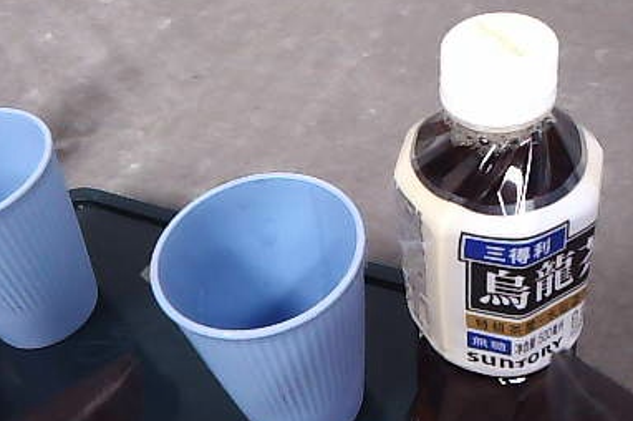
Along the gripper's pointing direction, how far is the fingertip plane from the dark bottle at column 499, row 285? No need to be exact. 0.09 m
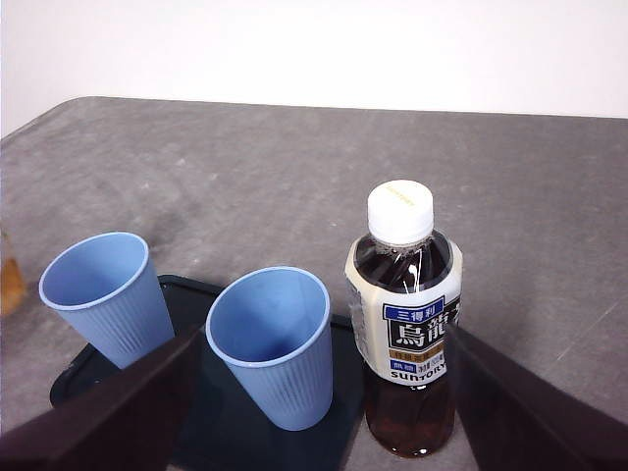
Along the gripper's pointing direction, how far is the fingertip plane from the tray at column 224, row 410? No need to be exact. 0.18 m
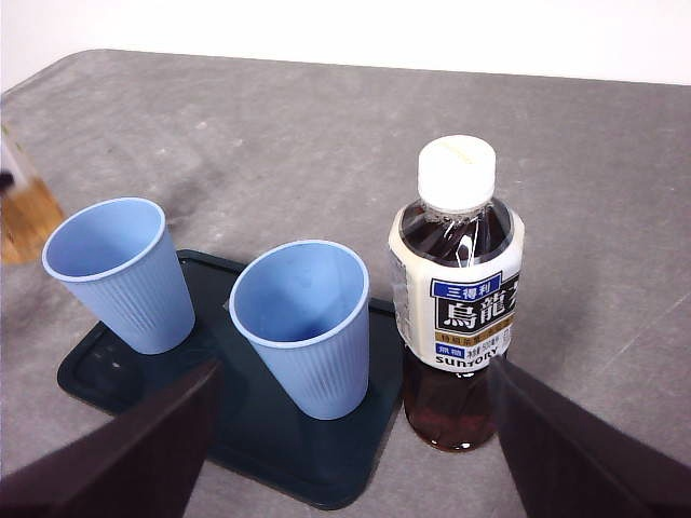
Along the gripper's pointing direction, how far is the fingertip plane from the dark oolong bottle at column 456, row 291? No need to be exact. 0.08 m
